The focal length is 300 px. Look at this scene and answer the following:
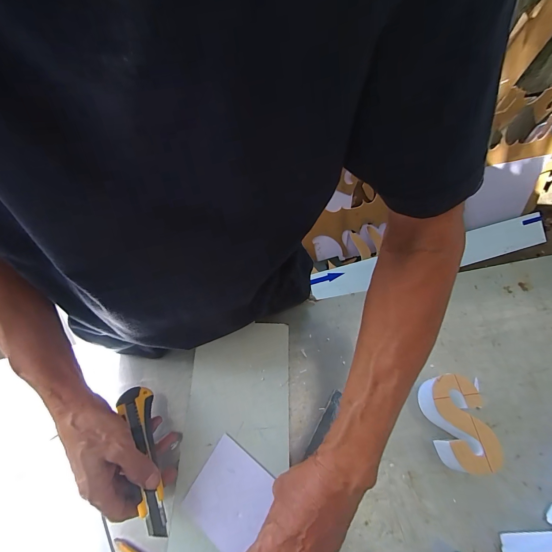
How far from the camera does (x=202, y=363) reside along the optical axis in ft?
1.431

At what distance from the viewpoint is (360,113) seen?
18.3 centimetres

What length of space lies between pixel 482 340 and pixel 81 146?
55.2cm

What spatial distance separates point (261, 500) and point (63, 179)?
1.275 feet

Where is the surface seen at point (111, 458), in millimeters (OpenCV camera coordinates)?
(-164, 181, 297)

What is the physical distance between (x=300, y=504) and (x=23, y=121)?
34.5 cm

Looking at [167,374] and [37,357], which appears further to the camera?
[167,374]

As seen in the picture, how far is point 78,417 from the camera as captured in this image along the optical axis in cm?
29.4

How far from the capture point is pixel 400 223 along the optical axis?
26.3 centimetres

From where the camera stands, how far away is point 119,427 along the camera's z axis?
12.17 inches

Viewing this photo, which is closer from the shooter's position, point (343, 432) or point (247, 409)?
point (343, 432)

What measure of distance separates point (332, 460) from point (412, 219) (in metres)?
0.227

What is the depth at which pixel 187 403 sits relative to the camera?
410 mm

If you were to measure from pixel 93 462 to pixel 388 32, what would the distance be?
408mm

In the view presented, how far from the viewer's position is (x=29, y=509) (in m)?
0.365

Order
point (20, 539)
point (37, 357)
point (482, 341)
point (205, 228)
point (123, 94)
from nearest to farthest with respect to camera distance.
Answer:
1. point (123, 94)
2. point (205, 228)
3. point (37, 357)
4. point (20, 539)
5. point (482, 341)

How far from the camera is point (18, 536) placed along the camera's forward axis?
352 millimetres

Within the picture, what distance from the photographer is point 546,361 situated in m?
0.453

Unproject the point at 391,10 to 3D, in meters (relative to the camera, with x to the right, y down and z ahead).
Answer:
(0.055, -0.127, 0.142)

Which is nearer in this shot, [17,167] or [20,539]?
[17,167]

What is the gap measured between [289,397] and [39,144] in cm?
38.2

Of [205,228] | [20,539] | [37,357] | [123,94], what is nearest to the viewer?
[123,94]

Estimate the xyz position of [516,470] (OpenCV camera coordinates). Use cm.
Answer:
(30.8, 25.0, 38.3)
